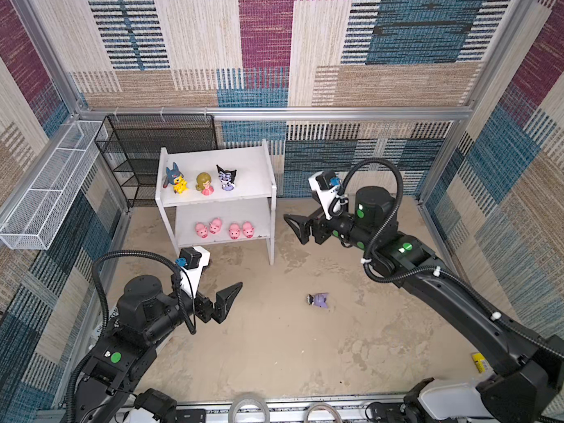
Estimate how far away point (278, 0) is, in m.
0.74
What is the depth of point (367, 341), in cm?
88.1
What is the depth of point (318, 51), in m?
0.84
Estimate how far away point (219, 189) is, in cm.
78.9
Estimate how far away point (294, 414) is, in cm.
78.9
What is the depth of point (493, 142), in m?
0.88
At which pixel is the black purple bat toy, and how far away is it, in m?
(226, 177), 0.749 m
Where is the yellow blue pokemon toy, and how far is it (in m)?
(174, 177), 0.749 m
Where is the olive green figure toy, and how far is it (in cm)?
(203, 178), 75.3 cm
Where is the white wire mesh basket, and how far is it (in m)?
(33, 222), 0.717 m
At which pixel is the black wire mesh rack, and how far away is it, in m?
(133, 144), 1.064 m
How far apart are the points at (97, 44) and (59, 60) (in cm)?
12.2
